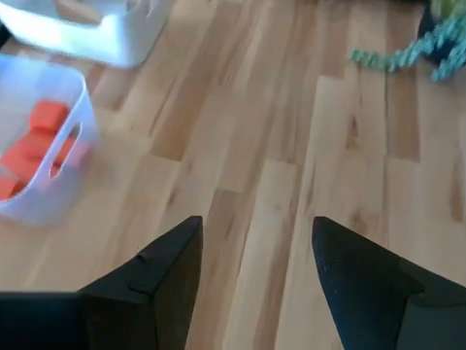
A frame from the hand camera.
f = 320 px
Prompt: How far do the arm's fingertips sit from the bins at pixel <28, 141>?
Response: ~11.8 in.

